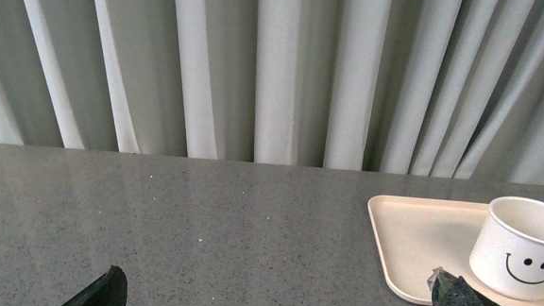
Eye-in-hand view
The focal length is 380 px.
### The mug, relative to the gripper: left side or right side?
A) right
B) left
A)

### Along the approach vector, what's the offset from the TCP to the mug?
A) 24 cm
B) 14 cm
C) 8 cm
A)

